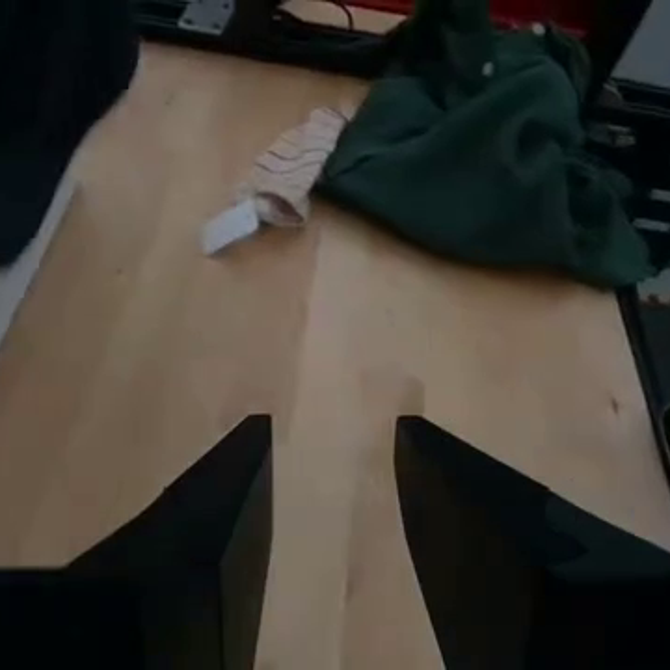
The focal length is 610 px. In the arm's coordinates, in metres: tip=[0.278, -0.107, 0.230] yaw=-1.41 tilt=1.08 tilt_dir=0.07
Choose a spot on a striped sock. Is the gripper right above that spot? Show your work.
Striped sock: at (278, 177)
Spot straight below the gripper: below the picture
Gap right in the picture ~ 0.016 m
Gap up in the picture ~ 0.378 m
Picture right, in the arm's axes = (cos(yaw), sin(yaw)) = (cos(-1.41), sin(-1.41)) = (0.160, -0.987)
Picture up, in the arm's axes = (-sin(yaw), cos(yaw)) = (0.987, 0.160)
Move = gap right * picture right + gap up * picture up = 0.016 * (0.160, -0.987) + 0.378 * (0.987, 0.160) = (0.376, 0.045) m
Goal = tip + move = (0.278, -0.107) + (0.376, 0.045) = (0.654, -0.062) m
Distance to move = sqrt(0.376**2 + 0.045**2) = 0.379 m
Lined up (within 0.02 m)? 0.379 >= 0.02, so no
